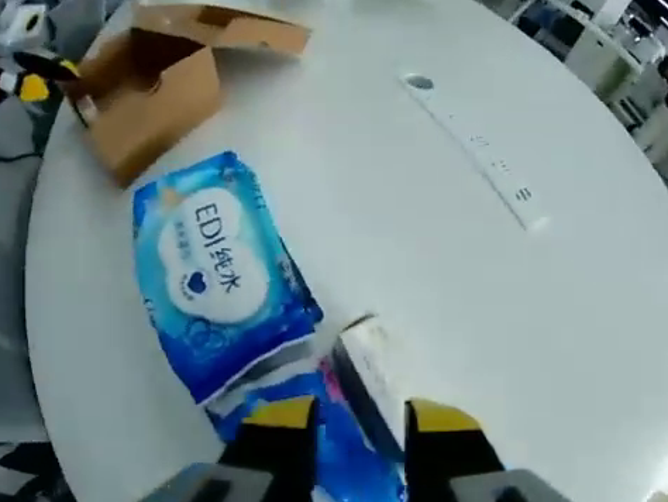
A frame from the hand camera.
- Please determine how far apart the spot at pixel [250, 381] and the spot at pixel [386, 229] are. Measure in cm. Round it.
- ~17 cm
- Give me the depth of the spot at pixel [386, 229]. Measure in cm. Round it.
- ~26 cm
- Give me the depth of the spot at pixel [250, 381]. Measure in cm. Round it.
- ~17 cm
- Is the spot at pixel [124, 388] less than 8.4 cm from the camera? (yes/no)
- No
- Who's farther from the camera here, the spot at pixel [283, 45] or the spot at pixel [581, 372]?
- The spot at pixel [283, 45]
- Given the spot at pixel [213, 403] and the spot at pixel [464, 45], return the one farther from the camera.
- The spot at pixel [464, 45]
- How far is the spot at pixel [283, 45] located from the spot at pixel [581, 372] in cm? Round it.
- ~51 cm
